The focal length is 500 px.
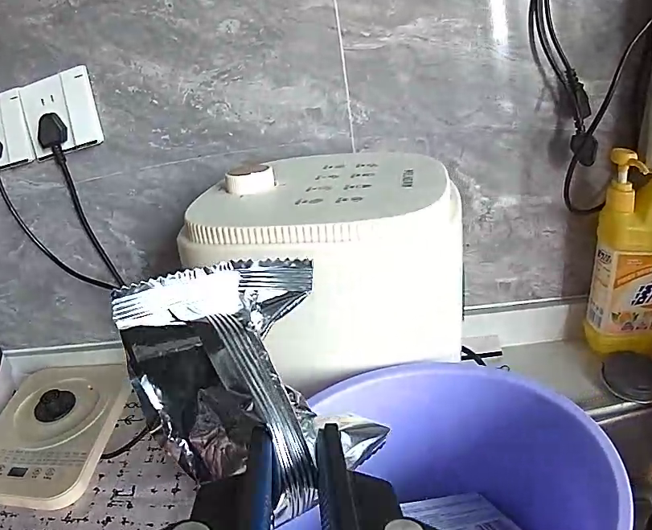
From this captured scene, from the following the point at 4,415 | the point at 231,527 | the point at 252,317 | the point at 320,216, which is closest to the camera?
the point at 231,527

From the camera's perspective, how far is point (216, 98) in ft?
1.557

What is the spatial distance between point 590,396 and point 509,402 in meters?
0.277

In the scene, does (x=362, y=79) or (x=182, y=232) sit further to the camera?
(x=362, y=79)

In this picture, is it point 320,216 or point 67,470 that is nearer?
point 320,216

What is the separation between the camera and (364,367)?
0.317 metres

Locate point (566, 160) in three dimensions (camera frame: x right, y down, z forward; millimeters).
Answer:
(271, -122, 503)

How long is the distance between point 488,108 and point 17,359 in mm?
677

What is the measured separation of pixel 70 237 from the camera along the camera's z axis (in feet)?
1.734

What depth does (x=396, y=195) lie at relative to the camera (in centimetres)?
32.6

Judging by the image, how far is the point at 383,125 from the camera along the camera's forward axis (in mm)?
491

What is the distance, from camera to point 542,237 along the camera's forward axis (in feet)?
1.775

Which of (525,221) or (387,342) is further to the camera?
(525,221)

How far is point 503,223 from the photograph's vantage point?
53.5cm

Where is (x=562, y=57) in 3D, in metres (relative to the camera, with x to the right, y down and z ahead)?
(0.248, -0.220, 0.443)

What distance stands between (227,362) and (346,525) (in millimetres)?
72

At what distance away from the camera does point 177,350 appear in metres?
0.137

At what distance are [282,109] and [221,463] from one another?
0.414m

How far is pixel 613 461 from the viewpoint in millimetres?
206

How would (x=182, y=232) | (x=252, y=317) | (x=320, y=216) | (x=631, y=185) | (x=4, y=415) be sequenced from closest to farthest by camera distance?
1. (x=252, y=317)
2. (x=320, y=216)
3. (x=182, y=232)
4. (x=631, y=185)
5. (x=4, y=415)

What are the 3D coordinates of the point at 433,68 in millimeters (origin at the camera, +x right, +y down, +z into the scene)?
(111, -200, 467)

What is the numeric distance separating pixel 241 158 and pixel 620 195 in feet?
1.319

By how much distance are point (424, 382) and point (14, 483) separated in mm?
417
